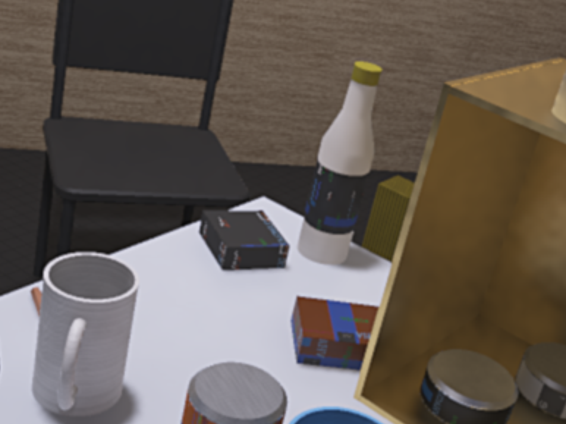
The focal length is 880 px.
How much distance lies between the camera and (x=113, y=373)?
70.7 centimetres

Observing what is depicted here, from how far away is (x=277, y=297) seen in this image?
3.037 feet

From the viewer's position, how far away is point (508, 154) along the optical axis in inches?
32.32

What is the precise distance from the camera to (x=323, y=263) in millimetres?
1007

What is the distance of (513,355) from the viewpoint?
0.901 metres

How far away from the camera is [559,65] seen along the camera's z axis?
807 mm

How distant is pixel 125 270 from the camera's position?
718 millimetres
